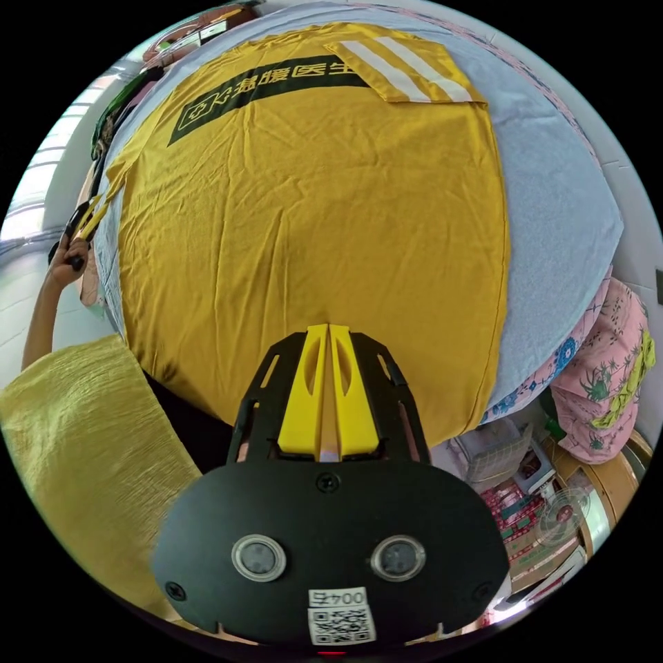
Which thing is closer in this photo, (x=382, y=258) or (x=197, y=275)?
(x=382, y=258)

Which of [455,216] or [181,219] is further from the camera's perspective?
[181,219]

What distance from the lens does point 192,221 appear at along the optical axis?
18.2 centimetres

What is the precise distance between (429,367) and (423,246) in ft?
0.398

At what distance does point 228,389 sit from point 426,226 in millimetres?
305

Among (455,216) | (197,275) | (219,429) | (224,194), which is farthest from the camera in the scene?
(219,429)

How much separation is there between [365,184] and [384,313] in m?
0.127

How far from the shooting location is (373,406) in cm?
7.2

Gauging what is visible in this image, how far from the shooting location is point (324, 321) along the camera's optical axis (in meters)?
0.193

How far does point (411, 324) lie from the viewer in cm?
18.0

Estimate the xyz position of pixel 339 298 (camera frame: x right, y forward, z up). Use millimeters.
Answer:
(6, 184, 36)

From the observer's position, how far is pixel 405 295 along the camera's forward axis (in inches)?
6.82

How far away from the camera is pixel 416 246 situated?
159 millimetres

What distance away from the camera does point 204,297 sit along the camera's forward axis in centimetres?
20.7

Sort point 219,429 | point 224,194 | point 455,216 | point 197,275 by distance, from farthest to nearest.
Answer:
1. point 219,429
2. point 197,275
3. point 224,194
4. point 455,216

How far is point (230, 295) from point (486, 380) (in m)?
0.311

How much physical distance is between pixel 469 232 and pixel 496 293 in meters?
0.067

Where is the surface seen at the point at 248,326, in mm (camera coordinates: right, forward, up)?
(-97, 208, 11)

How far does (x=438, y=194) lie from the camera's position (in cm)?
13.9

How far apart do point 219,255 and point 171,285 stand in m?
0.102

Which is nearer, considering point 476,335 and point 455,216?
point 455,216

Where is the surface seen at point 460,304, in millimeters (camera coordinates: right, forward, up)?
(126, 166, 32)

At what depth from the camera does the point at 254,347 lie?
0.701 ft
